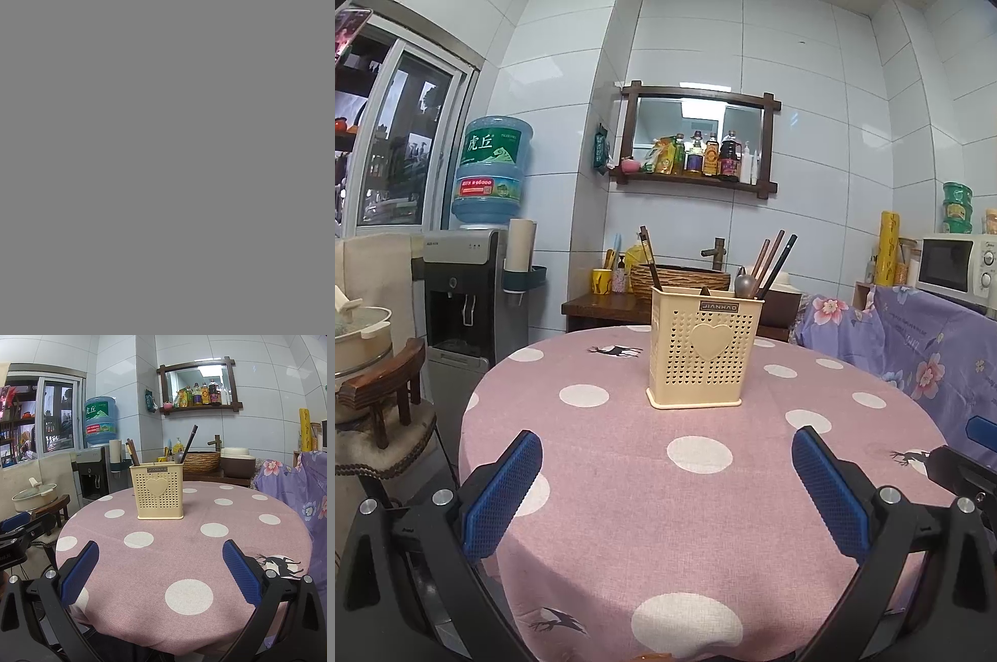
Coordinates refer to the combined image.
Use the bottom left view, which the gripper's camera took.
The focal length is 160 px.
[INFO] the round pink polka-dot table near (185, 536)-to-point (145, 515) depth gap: 96 mm
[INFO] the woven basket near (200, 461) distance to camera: 985 mm
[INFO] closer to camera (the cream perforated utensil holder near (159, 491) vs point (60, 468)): the cream perforated utensil holder near (159, 491)
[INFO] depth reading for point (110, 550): 309 mm
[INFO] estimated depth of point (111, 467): 1055 mm
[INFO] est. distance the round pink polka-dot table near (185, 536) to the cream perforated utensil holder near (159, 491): 139 mm
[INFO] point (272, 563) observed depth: 218 mm
